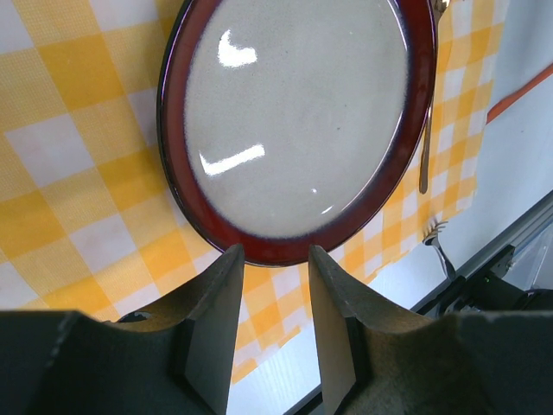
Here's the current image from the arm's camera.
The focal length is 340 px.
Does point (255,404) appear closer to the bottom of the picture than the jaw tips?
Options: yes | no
yes
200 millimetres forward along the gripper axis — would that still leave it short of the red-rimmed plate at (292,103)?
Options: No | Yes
No
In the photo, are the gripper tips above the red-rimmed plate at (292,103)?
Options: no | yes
no
